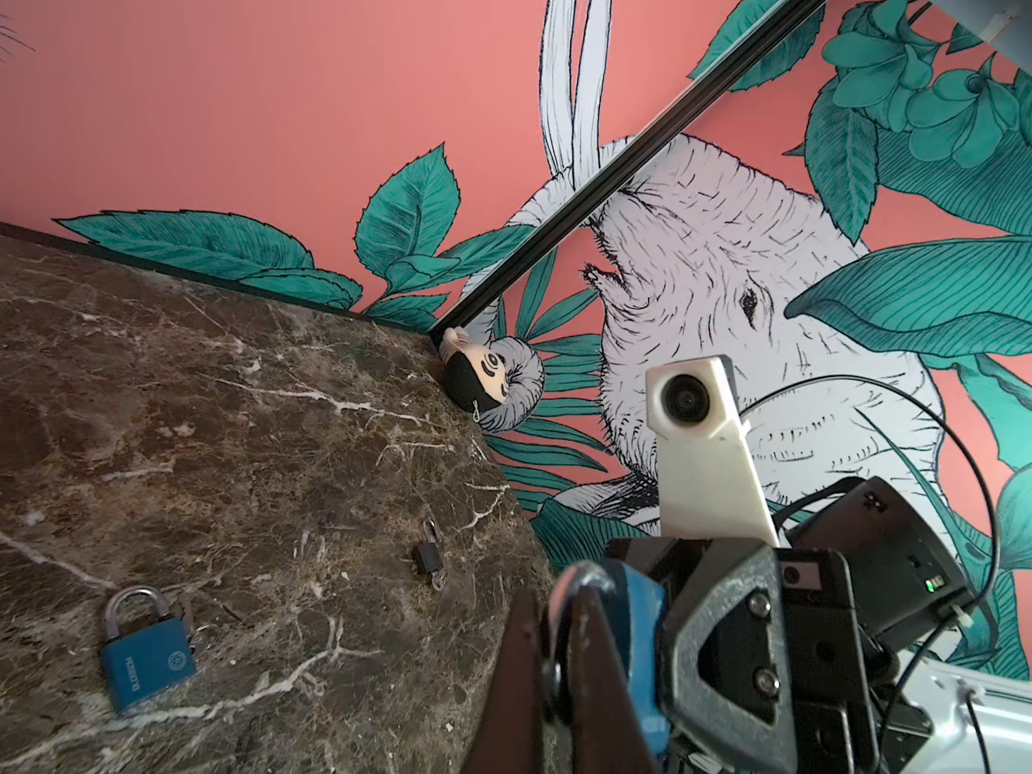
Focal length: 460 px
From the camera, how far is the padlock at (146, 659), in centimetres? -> 26.6
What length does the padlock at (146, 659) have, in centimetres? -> 6.4
